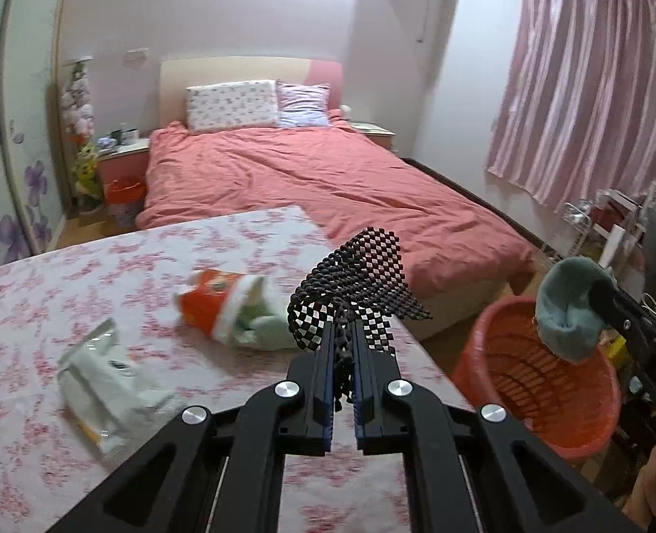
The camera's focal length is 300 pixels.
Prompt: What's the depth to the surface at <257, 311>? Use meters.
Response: 0.290 meters

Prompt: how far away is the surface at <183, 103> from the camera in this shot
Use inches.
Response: 69.7 inches

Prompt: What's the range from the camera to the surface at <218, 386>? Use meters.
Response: 0.247 meters

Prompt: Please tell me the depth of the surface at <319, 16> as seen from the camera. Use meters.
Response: 1.856 meters

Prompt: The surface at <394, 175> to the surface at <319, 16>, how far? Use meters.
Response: 1.692 meters

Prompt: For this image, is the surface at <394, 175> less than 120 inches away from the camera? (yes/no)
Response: yes

